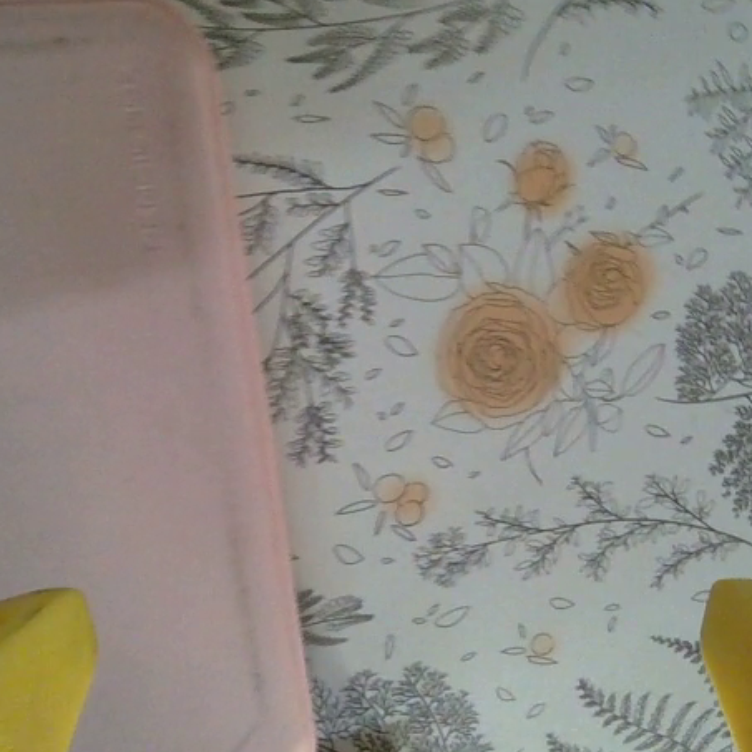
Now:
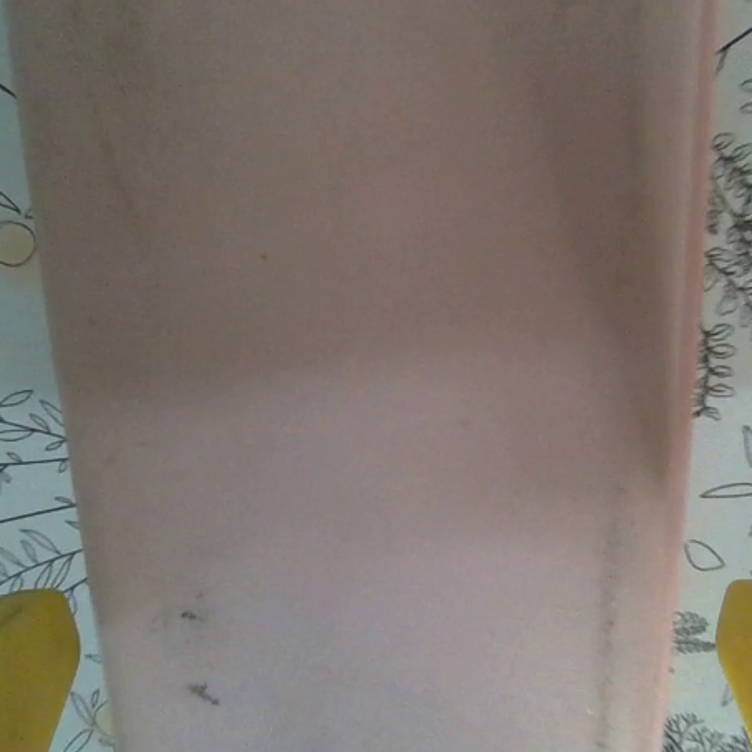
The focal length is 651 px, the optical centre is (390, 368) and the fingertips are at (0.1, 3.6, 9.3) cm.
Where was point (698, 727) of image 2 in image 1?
[374, 679]
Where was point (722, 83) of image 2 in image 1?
[294, 260]
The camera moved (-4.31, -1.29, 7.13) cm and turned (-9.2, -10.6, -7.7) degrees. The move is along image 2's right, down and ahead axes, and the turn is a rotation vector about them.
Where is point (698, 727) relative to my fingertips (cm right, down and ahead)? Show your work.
In image 1: (374, 679)
Lens distortion: small
Without the rotation = (374, 679) rotated by (9.2, 10.6, 7.7) degrees = (460, 564)
Disparity in x = 460 − 698 = -238 px
Pixels from centre = 460 − 390 = 70 px
Depth = (focal length × move right − pixels from centre × move ahead) / disparity = (651 × (-4.31) − 70 × 7.13) / (-238) = (-2805.81 − 499.1) / (-238) = -3304.91 / (-238) = 13.9 cm
Right of the camera ≈ 6.7 cm
Down from the camera ≈ 7.8 cm
From the fingertips = (right, down, depth) − fingertips = (6.7, 7.8, 13.9) − (0.1, 3.6, 9.3) = (6.6, 4.2, 4.6) cm
Would closing now pinch that exact spot? no
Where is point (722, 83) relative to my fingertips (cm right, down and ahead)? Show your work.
In image 1: (294, 260)
Lens distortion: small
Without the rotation = (294, 260) rotated by (9.2, 10.6, 7.7) degrees = (437, 146)
Disparity in x = 437 − 722 = -285 px
Pixels from centre = 437 − 390 = 47 px
Depth = (focal length × move right − pixels from centre × move ahead) / disparity = (651 × (-4.31) − 47 × 7.13) / (-285) = (-2805.81 − 335.11) / (-285) = -3140.92 / (-285) = 11.0 cm
Right of the camera = (x − centre x) × depth / focal length = (722 − 390) × 11.0 / 651 = 5.6 cm
Down from the camera = (y − centre y) × depth / focal length = (83 − 368) × 11.0 / 651 = -4.8 cm
From the fingertips = (right, down, depth) − fingertips = (5.6, -4.8, 11.0) − (0.1, 3.6, 9.3) = (5.5, -8.4, 1.7) cm
Would closing now pinch that exact spot? no
